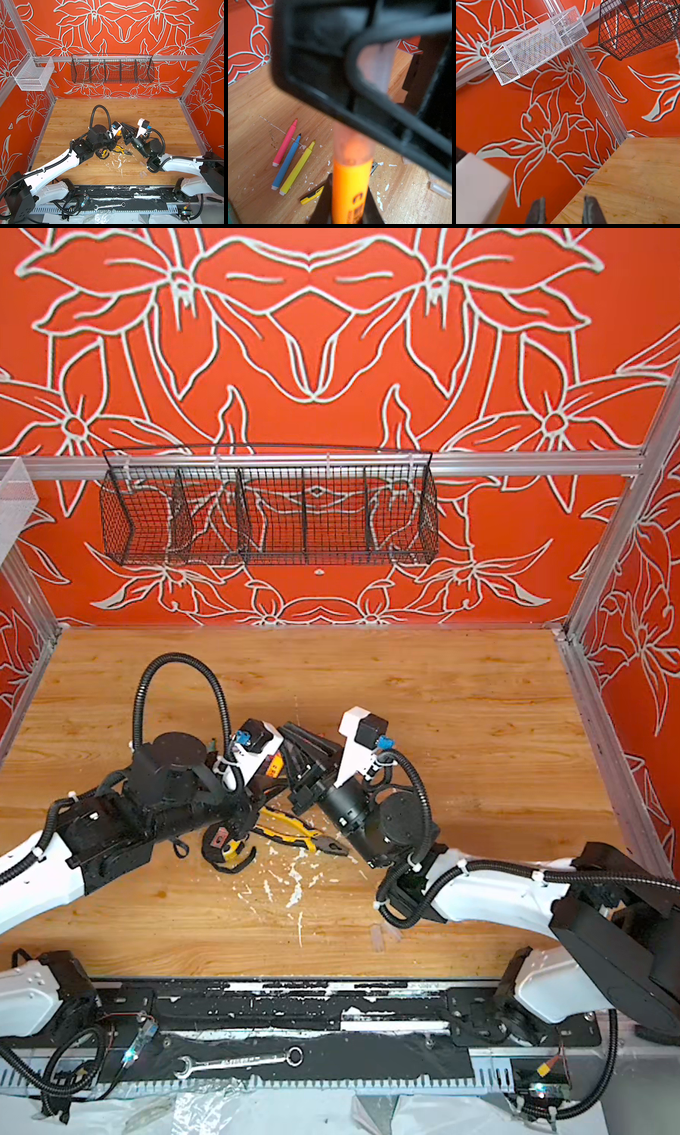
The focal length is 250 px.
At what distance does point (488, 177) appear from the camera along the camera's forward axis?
3.78 inches

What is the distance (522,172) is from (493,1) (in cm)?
47.4

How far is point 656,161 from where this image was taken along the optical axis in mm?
667

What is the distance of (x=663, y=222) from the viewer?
503 millimetres

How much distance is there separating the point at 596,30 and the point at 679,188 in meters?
0.45

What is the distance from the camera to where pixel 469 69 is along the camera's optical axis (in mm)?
644

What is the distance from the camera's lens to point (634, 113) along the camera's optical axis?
0.82 meters

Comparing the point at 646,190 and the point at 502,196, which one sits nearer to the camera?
the point at 502,196

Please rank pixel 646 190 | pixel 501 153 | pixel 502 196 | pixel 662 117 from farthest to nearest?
pixel 662 117
pixel 501 153
pixel 646 190
pixel 502 196

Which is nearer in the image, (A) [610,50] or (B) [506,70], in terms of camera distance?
(B) [506,70]

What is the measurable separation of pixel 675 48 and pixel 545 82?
386mm

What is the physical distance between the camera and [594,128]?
2.857ft

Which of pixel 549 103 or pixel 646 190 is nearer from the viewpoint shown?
pixel 646 190

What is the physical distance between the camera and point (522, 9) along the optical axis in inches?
29.93

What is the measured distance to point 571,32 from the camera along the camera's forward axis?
67.5cm

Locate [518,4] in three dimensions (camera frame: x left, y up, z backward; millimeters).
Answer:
(158, 321, -754)

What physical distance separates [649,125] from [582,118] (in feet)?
0.69

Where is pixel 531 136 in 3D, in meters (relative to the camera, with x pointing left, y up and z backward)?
(0.108, -0.060, -0.749)

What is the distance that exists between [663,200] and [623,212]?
90 millimetres

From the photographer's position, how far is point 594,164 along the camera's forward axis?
2.826 feet

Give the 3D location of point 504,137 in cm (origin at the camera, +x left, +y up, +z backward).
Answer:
(17.4, -6.0, -70.6)

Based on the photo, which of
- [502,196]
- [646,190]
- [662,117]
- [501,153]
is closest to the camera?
[502,196]

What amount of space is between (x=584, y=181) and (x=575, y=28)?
448 millimetres
